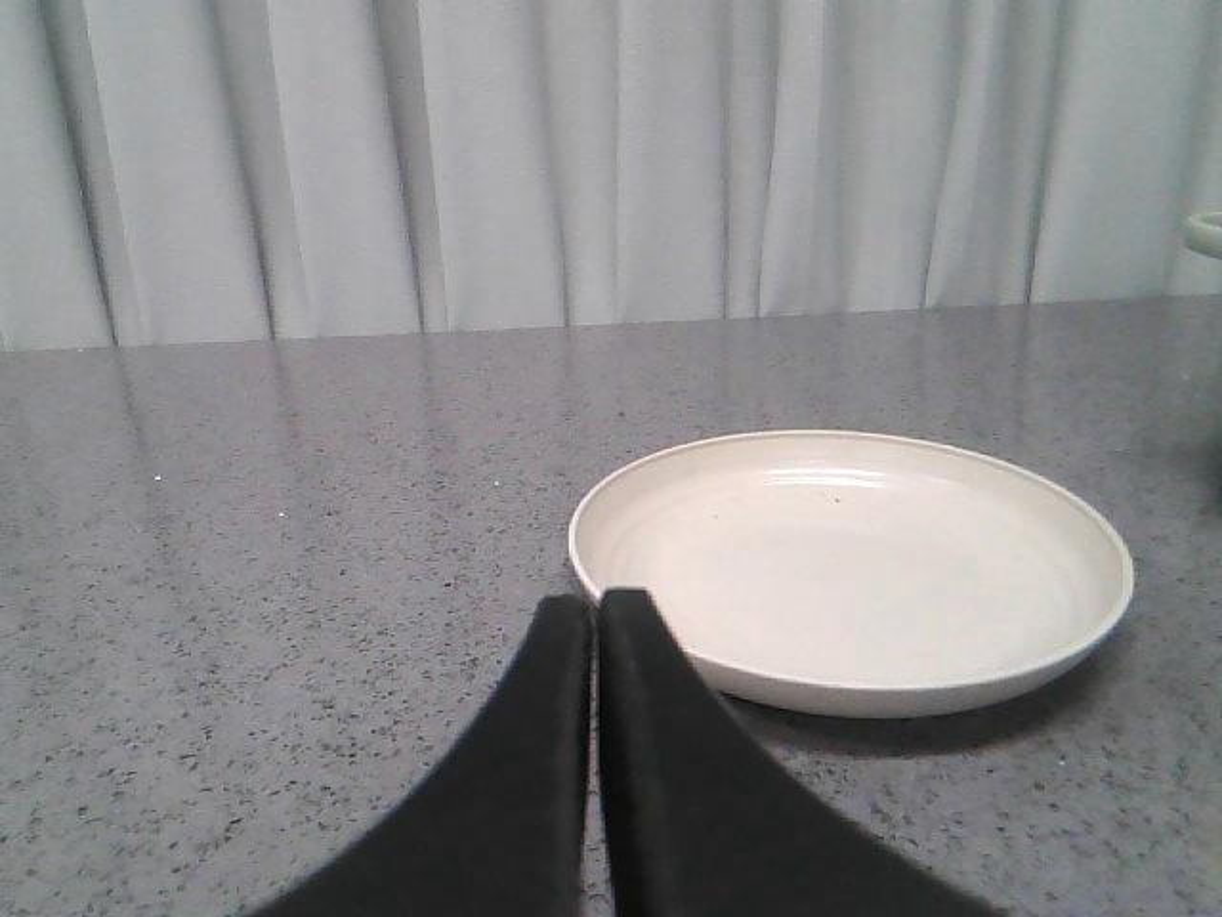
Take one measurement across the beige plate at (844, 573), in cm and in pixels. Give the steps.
Physical size ≈ 18.6 cm
Edge pixels: (579, 573), (1131, 573)
Apparent size = 1131 − 579 = 552 px
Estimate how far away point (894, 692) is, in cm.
26.5
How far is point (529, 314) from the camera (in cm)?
78.0
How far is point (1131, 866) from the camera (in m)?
0.24
